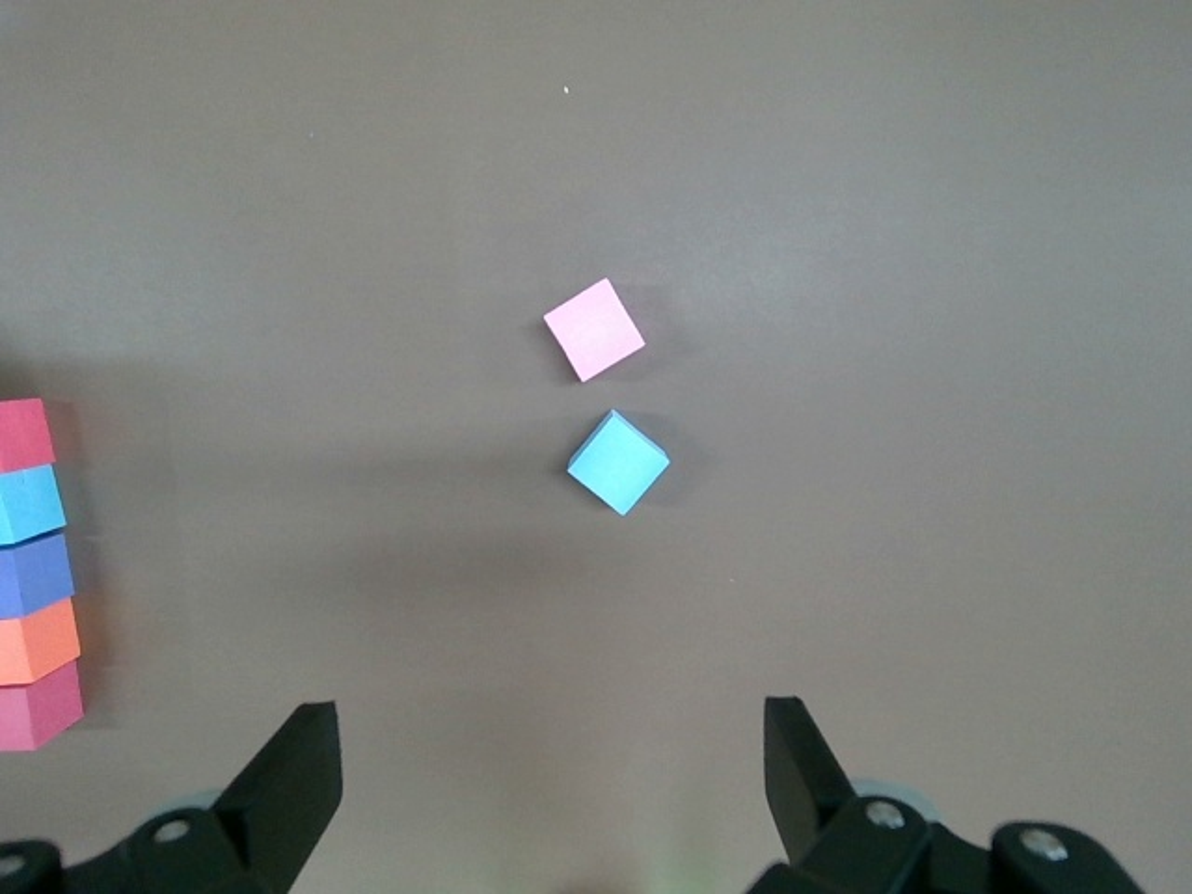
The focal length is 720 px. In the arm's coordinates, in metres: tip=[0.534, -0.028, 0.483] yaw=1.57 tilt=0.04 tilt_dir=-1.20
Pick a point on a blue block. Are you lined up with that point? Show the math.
Blue block: at (619, 460)
Spot straight below the gripper: (603, 454)
Error right in the image ≈ 0.013 m
Error up in the image ≈ -0.005 m
Image right, in the arm's axes = (cos(yaw), sin(yaw)) = (cos(1.57), sin(1.57)) = (0.001, 1.000)
Image up, in the arm's axes = (-sin(yaw), cos(yaw)) = (-1.000, 0.001)
Move = error right × image right + error up × image up = 0.013 × (0.001, 1.000) + (-0.005) × (-1.000, 0.001) = (0.005, 0.013) m
New position = tip + move = (0.534, -0.028) + (0.005, 0.013) = (0.539, -0.015) m
Length of the move = √(0.005² + 0.013²) = 0.014 m
Lined up (within 0.02 m)? 0.014 < 0.02, so yes
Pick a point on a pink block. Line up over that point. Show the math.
Pink block: at (593, 330)
Spot straight below the gripper: (603, 454)
Error right in the image ≈ -0.007 m
Error up in the image ≈ 0.100 m
Image right, in the arm's axes = (cos(yaw), sin(yaw)) = (cos(1.57), sin(1.57)) = (0.001, 1.000)
Image up, in the arm's axes = (-sin(yaw), cos(yaw)) = (-1.000, 0.001)
Move = error right × image right + error up × image up = -0.007 × (0.001, 1.000) + 0.100 × (-1.000, 0.001) = (-0.100, -0.007) m
New position = tip + move = (0.534, -0.028) + (-0.100, -0.007) = (0.434, -0.035) m
Length of the move = √((-0.100)² + (-0.007)²) = 0.100 m
Lined up before the move (within 0.02 m)? 0.100 ≥ 0.02, so no
